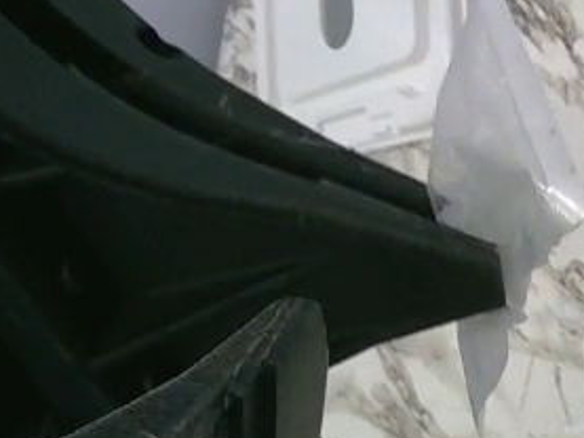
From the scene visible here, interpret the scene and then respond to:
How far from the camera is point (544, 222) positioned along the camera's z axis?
162 mm

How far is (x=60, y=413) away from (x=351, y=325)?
0.182 feet

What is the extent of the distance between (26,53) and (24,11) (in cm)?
1.7

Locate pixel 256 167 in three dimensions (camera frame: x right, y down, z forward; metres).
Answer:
(-0.006, -0.009, 0.169)

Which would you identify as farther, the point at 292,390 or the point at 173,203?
the point at 173,203

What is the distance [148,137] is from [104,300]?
0.115ft

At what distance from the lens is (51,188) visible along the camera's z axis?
0.166 meters

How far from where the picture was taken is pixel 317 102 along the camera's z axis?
56.1 cm

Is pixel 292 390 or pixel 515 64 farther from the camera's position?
pixel 515 64

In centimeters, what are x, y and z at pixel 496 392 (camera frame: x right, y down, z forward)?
(10.0, 8.6, 44.0)

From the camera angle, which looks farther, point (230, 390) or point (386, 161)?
point (386, 161)

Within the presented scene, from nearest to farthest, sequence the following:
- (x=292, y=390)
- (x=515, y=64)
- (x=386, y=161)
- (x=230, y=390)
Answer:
1. (x=230, y=390)
2. (x=292, y=390)
3. (x=515, y=64)
4. (x=386, y=161)

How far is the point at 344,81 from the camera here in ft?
1.746

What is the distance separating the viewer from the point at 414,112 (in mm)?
474

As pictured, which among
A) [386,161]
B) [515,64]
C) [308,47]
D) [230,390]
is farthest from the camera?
[308,47]

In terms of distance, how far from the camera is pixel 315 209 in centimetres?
16.7

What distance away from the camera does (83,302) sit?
0.572 feet

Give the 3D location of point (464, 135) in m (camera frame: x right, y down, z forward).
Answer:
(0.033, -0.016, 0.172)

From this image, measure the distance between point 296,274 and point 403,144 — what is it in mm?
327

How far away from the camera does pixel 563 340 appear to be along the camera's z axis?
400 millimetres

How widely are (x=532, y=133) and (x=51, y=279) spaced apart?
8.7cm

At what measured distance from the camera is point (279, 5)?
0.602 m

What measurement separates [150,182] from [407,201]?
53mm
